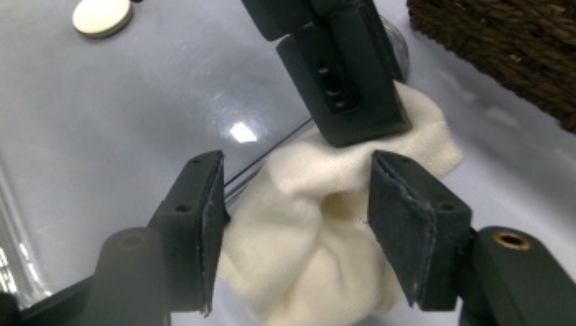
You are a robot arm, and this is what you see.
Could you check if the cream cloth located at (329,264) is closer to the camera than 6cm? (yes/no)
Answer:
no
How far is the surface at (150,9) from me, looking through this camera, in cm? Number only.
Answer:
20.0
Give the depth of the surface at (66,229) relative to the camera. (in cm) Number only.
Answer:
14.6
